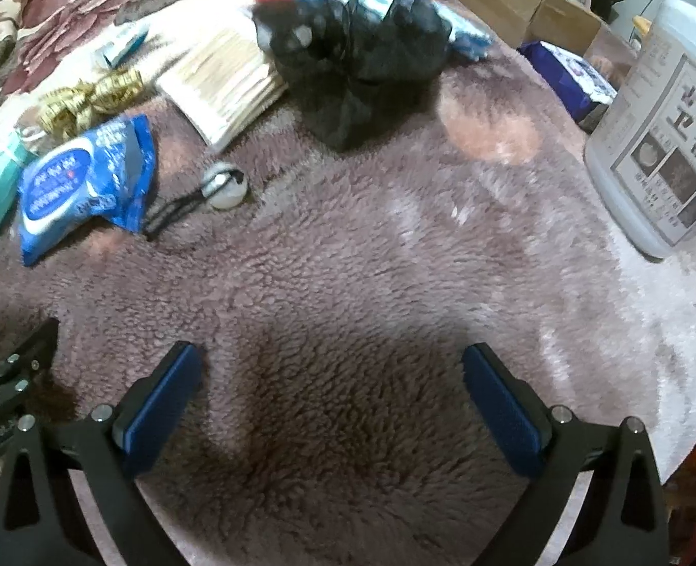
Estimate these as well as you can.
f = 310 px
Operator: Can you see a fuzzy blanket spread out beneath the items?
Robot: Yes, a fuzzy blanket covers the surface under the items.
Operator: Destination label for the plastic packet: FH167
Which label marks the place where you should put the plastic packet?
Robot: FH167
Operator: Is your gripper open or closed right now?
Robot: It's open
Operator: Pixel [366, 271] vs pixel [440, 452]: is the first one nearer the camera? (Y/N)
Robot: N
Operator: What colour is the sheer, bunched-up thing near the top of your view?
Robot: The sheer, bunched-up thing is black.
